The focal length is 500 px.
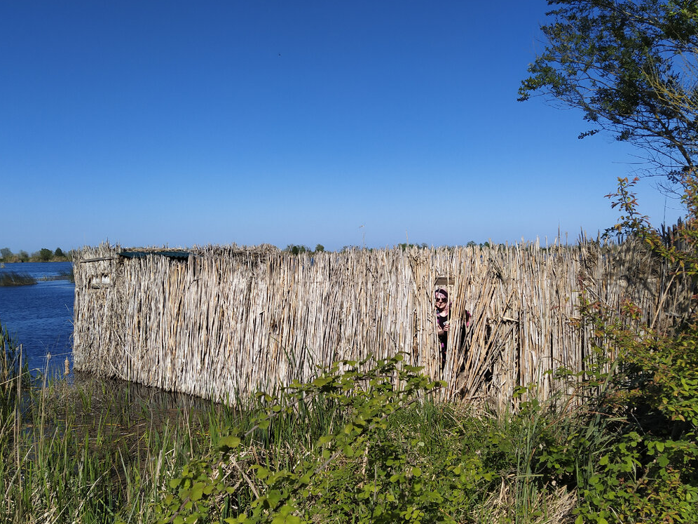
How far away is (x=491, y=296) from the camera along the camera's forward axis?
3.93m

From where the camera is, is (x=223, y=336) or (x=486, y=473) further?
(x=223, y=336)

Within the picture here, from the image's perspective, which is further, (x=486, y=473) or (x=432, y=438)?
(x=432, y=438)

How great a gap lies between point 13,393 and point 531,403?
452 cm

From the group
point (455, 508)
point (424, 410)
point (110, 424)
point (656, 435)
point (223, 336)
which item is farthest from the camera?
point (223, 336)

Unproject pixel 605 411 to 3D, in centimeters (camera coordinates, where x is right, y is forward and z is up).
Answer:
(156, 306, -91)

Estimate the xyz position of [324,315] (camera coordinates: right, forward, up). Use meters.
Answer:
(-0.24, 4.83, -0.52)

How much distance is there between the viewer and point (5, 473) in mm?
2884

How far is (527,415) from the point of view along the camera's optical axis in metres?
3.11

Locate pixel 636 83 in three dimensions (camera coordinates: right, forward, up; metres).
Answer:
(4.11, 7.13, 2.54)

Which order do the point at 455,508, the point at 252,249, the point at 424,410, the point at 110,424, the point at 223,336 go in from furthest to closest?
the point at 252,249
the point at 223,336
the point at 110,424
the point at 424,410
the point at 455,508

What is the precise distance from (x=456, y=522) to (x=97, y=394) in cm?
532

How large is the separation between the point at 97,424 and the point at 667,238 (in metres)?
5.10

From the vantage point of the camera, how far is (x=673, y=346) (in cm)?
245

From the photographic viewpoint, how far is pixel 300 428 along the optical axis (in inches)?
138

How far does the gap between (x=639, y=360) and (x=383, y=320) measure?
2.28m

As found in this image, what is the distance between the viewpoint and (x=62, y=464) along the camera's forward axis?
10.7 ft

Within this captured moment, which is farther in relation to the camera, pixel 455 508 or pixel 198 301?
pixel 198 301

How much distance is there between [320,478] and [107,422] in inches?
137

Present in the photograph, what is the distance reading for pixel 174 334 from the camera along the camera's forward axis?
243 inches

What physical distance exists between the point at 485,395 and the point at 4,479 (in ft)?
10.6

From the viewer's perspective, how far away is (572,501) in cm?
264

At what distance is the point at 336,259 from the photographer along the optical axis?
4.82 meters
